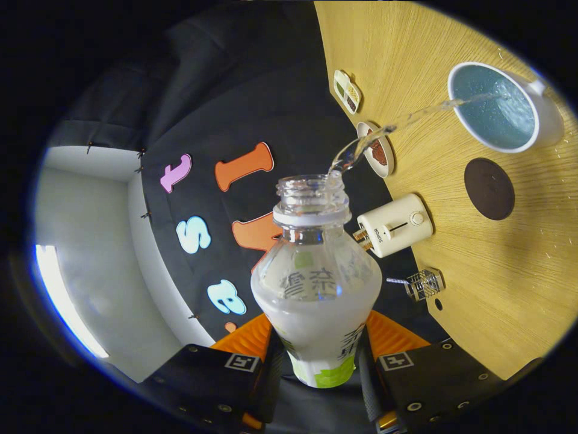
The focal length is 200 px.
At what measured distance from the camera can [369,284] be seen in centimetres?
7.6

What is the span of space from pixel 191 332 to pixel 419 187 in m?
1.67

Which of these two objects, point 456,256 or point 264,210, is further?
point 264,210

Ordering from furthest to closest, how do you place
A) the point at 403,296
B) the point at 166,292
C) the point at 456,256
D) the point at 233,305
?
the point at 166,292
the point at 233,305
the point at 403,296
the point at 456,256

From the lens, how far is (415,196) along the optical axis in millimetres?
381

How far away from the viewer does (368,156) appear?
1.925 ft

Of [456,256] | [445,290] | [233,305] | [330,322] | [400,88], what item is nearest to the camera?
[330,322]

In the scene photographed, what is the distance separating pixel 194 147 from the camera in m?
0.91

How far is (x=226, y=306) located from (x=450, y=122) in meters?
1.15

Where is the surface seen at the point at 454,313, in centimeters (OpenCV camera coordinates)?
(47.4, 33.0, 35.5)

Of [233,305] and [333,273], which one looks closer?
[333,273]

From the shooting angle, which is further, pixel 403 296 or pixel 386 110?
pixel 403 296

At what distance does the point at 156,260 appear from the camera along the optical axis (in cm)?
112.5

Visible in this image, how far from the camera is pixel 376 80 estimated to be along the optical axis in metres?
0.29

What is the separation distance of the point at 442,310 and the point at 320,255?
722 mm

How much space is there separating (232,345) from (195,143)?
1085 mm

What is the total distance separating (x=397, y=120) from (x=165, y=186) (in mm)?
1158

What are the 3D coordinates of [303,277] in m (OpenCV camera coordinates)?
(0.005, 0.028, 0.075)

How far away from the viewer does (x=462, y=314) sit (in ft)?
1.02

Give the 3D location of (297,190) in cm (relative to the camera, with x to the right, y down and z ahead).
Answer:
(0.3, -1.2, 7.8)

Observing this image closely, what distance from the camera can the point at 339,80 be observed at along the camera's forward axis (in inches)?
17.27

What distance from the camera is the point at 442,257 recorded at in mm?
376

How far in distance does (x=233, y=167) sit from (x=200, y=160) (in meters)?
0.23
